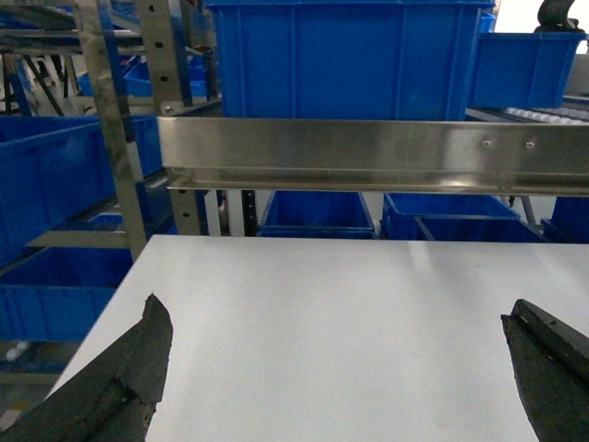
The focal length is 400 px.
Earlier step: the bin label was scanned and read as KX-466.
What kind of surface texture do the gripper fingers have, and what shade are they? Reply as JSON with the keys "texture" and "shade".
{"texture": "woven, carbon-fibre-like", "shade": "black"}
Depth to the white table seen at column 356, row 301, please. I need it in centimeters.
Approx. 49.6 centimeters.
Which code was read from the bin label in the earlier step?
The bin label was read as KX-466.
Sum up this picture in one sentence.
A bare white surface stands in front of a metal framework fitted with blue parts, with dark gripper fingers showing at the lower left and right edges.
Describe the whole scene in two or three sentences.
The view looks across an empty white tabletop in what appears to be an industrial space. Behind it are shiny metal beams and posts along with blue panels and bins. Two dark, textured gripper fingers reach in from the lower corners.
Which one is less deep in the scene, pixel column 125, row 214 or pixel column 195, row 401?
Pixel column 195, row 401.
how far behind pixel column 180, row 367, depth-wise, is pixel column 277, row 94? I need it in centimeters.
Approx. 12.7 centimeters.
